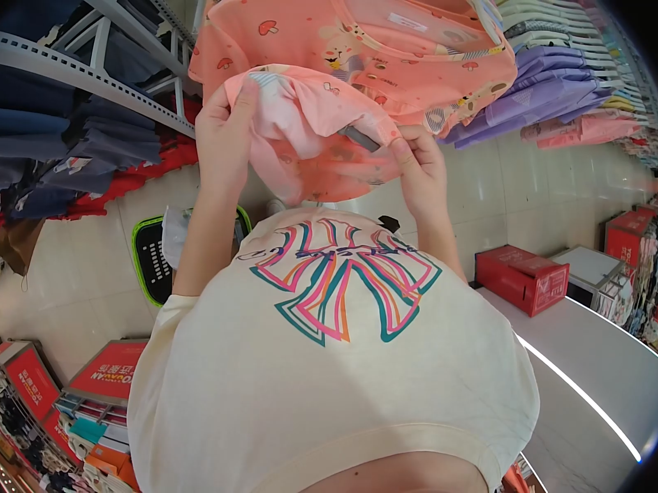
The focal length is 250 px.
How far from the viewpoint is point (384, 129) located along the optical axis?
0.746 ft

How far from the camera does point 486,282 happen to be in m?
1.353

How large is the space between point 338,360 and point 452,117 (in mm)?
441

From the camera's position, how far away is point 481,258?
1410 millimetres

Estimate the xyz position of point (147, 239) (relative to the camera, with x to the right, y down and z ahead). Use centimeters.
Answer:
(-76.3, -3.9, 86.8)

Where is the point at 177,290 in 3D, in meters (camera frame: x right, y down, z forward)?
(-0.181, 0.052, 0.262)

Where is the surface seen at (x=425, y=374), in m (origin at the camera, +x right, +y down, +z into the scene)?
(0.070, 0.089, 0.153)

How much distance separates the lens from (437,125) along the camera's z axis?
0.401 metres

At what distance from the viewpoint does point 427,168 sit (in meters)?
0.246

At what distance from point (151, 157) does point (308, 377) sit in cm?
77.3

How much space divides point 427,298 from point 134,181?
4.181ft

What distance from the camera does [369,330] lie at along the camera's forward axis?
0.172 m

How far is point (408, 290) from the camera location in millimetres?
196

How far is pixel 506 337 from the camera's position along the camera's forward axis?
18.0 centimetres

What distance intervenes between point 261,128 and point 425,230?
22.4 cm

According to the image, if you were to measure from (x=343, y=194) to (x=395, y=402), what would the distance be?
1.473 ft

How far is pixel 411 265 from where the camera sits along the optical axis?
8.52 inches
